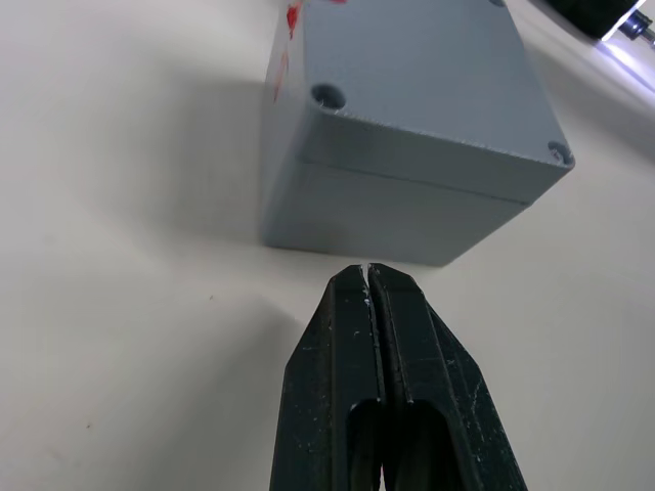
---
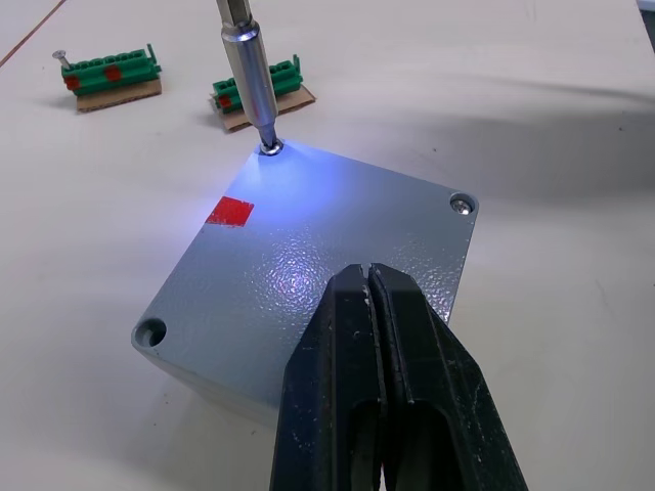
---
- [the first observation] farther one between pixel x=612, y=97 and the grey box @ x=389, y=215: Pixel x=612, y=97
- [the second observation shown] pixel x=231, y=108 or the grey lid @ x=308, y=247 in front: The grey lid @ x=308, y=247
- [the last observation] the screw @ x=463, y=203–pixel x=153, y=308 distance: 9.0 cm
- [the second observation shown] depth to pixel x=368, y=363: 6.2 cm
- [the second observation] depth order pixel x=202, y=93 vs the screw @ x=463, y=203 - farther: Pixel x=202, y=93
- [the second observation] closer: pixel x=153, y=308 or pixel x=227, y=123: Pixel x=153, y=308
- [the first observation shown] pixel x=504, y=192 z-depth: 11.9 cm
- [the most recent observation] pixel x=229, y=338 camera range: 9.2 cm
